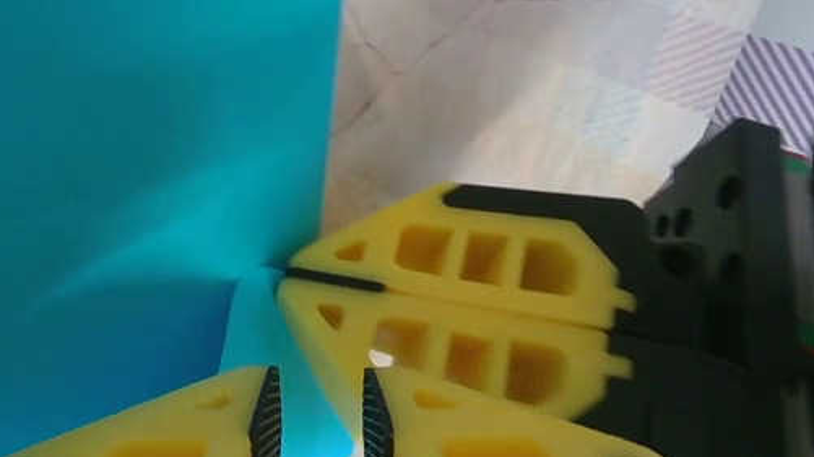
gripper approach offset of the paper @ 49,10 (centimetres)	0.7
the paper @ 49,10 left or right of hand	left
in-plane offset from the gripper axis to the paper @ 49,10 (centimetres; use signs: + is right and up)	[-3.2, 5.5]
